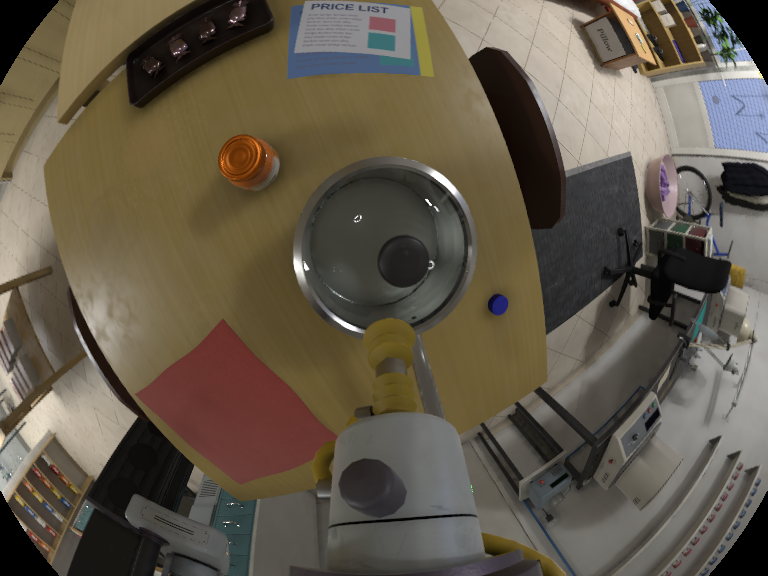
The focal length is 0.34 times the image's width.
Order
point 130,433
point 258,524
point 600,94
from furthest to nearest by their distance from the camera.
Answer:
point 600,94
point 258,524
point 130,433

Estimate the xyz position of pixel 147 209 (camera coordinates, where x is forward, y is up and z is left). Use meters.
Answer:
(0.251, 0.111, 0.335)

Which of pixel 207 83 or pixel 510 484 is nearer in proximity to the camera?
pixel 207 83

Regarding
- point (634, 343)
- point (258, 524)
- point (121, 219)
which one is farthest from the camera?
point (634, 343)

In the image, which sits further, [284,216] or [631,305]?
[631,305]

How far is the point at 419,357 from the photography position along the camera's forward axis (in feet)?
0.941

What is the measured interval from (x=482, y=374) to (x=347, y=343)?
0.817 feet

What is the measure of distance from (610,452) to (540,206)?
1.122m

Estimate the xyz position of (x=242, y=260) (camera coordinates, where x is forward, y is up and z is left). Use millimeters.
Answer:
(303, 35, 183)

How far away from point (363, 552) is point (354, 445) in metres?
0.029

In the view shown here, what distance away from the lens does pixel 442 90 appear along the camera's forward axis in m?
0.286

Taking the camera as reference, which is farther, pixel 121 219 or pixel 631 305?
pixel 631 305

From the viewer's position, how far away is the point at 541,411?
1.492 metres

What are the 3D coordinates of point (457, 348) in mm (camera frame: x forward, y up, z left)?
(399, -97, -117)

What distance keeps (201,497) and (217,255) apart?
6.311 feet

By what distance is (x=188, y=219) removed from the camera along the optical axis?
27.1 cm

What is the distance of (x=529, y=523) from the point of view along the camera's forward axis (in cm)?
84.0

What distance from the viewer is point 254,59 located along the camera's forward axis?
22.6cm

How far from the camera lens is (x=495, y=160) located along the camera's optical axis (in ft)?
1.076

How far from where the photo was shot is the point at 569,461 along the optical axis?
105.0 cm

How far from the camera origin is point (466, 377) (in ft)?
1.382

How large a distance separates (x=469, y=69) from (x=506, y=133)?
240 mm

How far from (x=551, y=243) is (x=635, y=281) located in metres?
1.125
